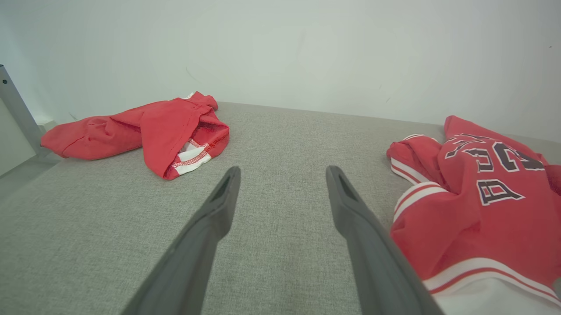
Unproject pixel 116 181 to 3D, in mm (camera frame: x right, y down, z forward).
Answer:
(-197, 18, 254)

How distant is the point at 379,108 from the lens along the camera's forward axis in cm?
62.8

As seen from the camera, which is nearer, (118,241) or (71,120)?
(118,241)

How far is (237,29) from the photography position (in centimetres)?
54.8

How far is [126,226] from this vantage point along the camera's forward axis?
0.676 feet

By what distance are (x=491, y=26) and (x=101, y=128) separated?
85.9 centimetres

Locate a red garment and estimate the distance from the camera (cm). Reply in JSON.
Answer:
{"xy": [149, 126], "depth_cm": 29.1}

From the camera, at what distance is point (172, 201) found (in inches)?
9.08

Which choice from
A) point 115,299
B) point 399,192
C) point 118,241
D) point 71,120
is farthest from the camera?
point 71,120

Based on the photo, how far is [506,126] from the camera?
0.62 meters

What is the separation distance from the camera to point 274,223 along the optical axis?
215mm

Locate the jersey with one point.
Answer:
(482, 209)

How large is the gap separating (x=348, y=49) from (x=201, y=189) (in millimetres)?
530

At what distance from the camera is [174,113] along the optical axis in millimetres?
308

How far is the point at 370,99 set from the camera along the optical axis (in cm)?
61.6

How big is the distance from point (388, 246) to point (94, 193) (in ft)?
0.98

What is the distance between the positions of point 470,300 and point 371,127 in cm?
32.0

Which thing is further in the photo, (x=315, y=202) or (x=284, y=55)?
(x=284, y=55)

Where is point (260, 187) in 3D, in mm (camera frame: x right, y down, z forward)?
(-22, 24, 251)
